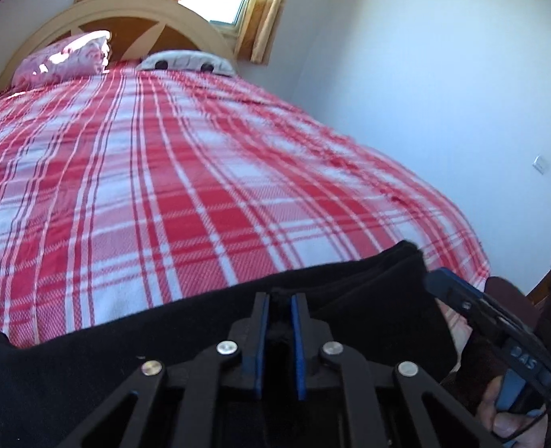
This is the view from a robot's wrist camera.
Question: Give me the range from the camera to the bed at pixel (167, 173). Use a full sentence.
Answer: From where the picture was taken, the bed at pixel (167, 173) is about 26.8 cm away.

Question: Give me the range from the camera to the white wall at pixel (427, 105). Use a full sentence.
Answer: From where the picture was taken, the white wall at pixel (427, 105) is about 112.7 cm away.

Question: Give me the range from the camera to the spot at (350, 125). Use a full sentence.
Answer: From where the picture was taken, the spot at (350, 125) is about 159.8 cm away.

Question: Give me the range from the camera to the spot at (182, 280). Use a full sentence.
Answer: From where the picture was taken, the spot at (182, 280) is about 15.7 cm away.

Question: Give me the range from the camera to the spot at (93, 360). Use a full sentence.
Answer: From where the picture was taken, the spot at (93, 360) is about 9.1 cm away.

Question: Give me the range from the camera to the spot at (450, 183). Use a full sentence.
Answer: From where the picture was taken, the spot at (450, 183) is about 111.3 cm away.

